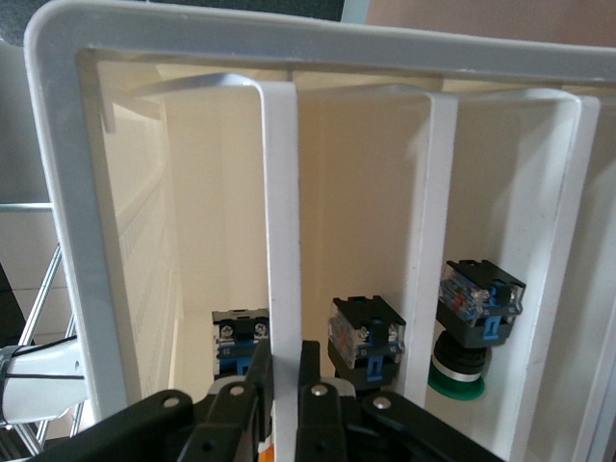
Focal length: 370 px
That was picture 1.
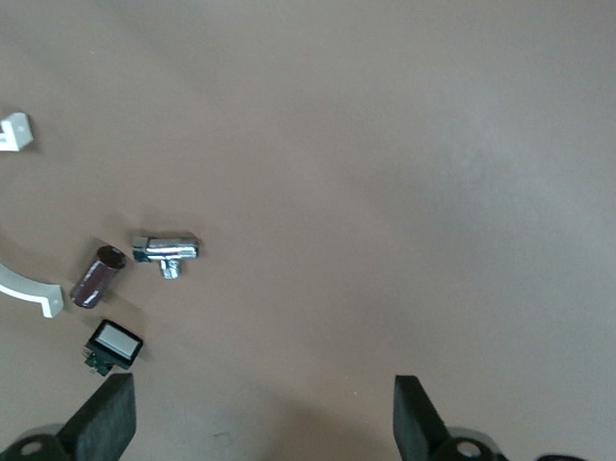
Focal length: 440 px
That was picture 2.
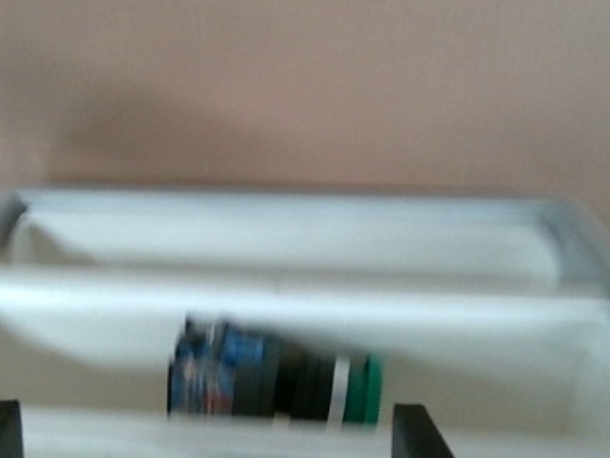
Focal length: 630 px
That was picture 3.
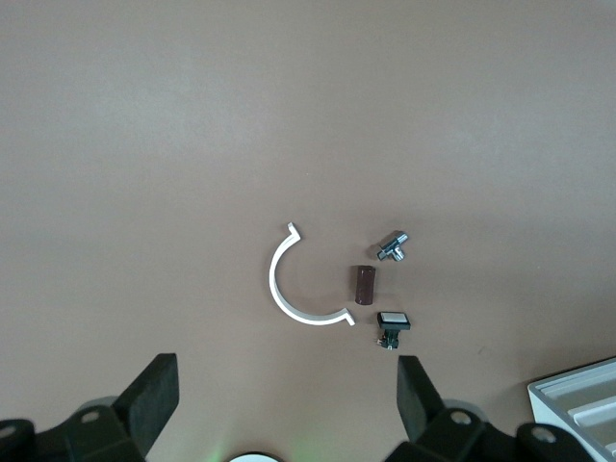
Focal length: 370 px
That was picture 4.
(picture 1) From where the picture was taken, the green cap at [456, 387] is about 21.9 cm away.
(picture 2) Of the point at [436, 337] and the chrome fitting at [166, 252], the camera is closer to the chrome fitting at [166, 252].
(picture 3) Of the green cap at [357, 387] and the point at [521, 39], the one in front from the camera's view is the green cap at [357, 387].
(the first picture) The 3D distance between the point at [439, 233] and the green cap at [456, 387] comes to 10.9 cm.
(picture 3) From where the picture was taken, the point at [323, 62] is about 28.4 cm away.
